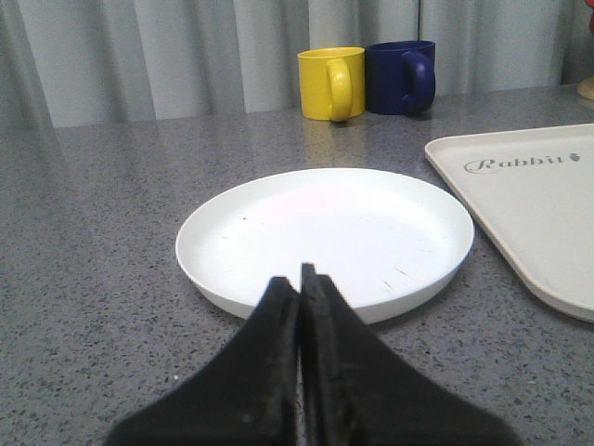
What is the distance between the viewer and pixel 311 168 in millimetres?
444

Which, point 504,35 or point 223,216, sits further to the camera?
point 504,35

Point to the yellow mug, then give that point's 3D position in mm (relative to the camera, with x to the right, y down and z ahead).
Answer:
(331, 85), at (41, -141, 547)

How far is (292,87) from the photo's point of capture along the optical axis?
0.670 m

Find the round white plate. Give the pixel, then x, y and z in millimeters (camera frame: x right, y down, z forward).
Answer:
[326, 238], at (19, 25, 311)

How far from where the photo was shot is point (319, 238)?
1.023 feet

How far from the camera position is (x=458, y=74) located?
0.654 meters

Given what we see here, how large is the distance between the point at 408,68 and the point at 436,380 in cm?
43.8

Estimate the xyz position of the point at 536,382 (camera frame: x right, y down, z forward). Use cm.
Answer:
(9.7, 7.3, 18.7)

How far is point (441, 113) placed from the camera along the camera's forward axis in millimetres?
576

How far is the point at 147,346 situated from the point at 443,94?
57.0cm

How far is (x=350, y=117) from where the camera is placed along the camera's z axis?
59.0 cm

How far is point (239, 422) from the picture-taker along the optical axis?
2.26 inches

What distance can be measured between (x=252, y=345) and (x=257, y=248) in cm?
22.7

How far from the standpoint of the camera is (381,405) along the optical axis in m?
0.062

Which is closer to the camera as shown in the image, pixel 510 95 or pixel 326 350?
pixel 326 350

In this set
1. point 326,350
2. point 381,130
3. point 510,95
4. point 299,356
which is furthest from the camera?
point 510,95

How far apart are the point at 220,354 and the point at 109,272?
0.796 ft

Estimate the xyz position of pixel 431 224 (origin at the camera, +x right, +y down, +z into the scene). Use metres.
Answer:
(0.090, 0.015, 0.310)
